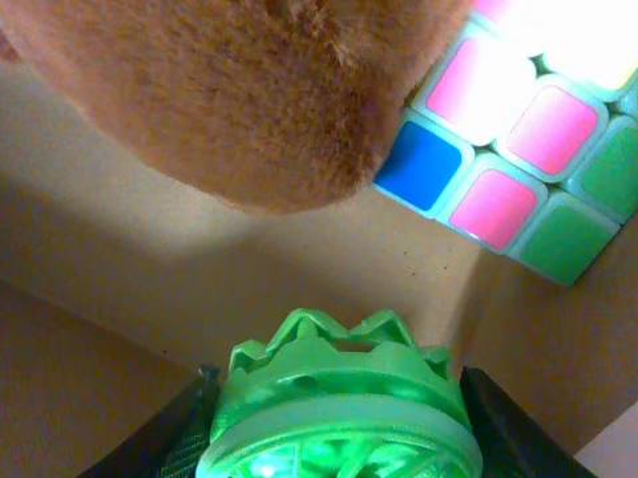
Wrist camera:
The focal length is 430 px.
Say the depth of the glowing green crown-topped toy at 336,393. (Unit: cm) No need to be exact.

approx. 8 cm

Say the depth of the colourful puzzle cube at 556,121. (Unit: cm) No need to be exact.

approx. 9 cm

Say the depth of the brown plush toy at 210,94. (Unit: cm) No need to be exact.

approx. 7 cm

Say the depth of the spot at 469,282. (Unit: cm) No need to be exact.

approx. 17 cm

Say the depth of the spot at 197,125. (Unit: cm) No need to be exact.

approx. 8 cm

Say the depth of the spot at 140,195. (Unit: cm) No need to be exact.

approx. 16 cm

